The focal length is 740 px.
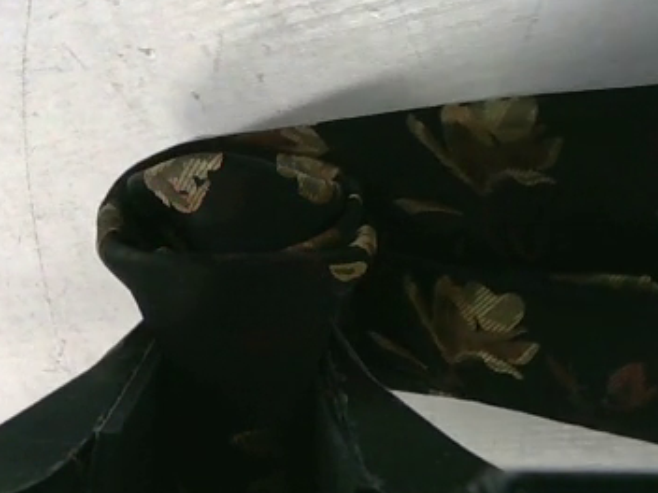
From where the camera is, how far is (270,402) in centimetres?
11.8

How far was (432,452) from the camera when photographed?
8.0cm

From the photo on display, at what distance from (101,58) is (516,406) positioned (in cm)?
13.2

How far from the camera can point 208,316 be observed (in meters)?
0.11

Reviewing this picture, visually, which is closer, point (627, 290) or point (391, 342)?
point (627, 290)

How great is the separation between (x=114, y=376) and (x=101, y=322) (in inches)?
5.03

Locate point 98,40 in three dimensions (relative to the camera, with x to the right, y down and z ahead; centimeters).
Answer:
(-5.9, -5.3, 18.4)

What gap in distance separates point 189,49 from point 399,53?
0.05 meters

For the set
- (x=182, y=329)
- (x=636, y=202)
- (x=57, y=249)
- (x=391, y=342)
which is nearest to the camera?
(x=182, y=329)

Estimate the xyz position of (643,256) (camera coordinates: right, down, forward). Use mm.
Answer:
(62, 2, 150)

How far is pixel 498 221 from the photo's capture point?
0.16 meters

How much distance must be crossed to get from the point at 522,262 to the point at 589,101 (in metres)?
0.04

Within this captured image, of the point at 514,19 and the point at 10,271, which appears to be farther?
the point at 10,271

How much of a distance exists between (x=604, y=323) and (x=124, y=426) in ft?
0.35

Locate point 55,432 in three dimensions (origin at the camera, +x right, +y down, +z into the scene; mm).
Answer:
(-31, 21, 82)

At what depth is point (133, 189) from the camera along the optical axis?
0.419 feet

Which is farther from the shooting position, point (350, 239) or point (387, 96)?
point (387, 96)

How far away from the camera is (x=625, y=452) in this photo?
0.18 metres

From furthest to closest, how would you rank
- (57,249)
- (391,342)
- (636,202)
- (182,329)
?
(57,249), (391,342), (636,202), (182,329)

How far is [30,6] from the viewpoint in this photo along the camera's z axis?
0.19 metres

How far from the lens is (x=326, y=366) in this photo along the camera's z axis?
4.46 inches

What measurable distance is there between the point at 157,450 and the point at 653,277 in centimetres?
10.3

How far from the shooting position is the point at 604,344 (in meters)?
0.15
